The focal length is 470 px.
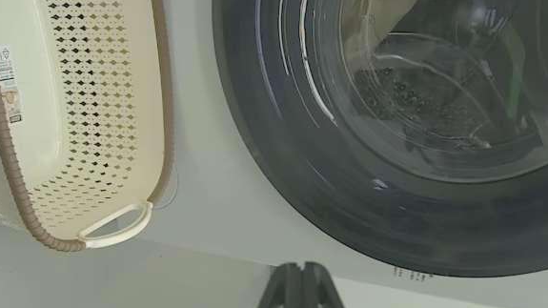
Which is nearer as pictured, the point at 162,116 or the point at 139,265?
the point at 162,116

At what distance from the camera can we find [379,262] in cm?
52.4

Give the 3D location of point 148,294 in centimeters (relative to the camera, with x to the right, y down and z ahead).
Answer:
(-22.9, 25.9, 83.9)

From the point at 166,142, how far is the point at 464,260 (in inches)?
14.36

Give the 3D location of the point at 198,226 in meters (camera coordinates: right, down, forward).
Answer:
(-0.096, 0.096, 0.599)

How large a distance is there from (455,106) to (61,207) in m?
0.446

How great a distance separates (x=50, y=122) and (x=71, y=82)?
56 mm

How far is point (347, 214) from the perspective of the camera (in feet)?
1.604

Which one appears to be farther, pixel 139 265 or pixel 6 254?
pixel 139 265

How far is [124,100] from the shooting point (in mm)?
565

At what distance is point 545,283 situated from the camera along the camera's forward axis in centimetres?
46.8

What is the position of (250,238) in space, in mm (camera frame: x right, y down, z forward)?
(-29, 108, 577)

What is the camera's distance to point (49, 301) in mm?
612

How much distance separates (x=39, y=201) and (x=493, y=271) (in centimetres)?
50.7

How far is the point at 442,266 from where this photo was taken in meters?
0.462

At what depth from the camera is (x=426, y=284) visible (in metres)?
0.510

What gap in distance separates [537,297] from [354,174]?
0.242m

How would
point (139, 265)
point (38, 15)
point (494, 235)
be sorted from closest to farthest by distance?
point (494, 235) → point (38, 15) → point (139, 265)

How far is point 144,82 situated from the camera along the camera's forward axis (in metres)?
0.556

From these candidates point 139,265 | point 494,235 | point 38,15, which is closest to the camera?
point 494,235

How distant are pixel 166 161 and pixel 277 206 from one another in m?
0.148

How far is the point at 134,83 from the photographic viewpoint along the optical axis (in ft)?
1.828

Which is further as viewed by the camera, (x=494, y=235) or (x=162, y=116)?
(x=162, y=116)
